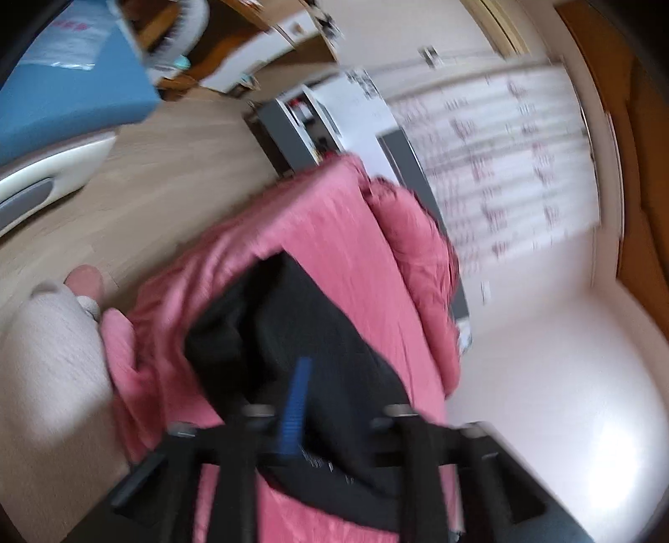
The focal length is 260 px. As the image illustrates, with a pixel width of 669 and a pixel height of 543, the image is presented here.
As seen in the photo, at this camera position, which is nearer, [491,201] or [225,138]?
[225,138]

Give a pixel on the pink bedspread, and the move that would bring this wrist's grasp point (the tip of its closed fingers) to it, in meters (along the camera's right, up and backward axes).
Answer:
(335, 234), offset (0.013, 0.163, -0.449)

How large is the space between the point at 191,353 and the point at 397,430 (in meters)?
0.128

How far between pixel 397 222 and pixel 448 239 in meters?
0.970

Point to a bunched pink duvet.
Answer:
(418,234)

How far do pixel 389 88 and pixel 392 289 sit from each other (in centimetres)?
157.2

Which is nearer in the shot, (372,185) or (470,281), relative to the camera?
(372,185)

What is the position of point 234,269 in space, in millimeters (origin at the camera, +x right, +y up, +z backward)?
(-103, 23, -266)

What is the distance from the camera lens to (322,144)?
1.620m

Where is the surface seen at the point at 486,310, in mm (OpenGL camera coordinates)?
(1730, -225, -2458)

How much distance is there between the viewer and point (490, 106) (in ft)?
4.285

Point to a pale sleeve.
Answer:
(46, 355)

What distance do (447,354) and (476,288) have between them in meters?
1.096

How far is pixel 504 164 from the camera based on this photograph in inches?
60.70

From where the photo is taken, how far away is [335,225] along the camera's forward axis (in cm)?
60.3

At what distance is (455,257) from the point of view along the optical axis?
2036 millimetres

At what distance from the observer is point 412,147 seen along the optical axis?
162.8 centimetres

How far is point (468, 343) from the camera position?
2.529 m

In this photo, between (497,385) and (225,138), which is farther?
(497,385)

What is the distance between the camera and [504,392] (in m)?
1.955
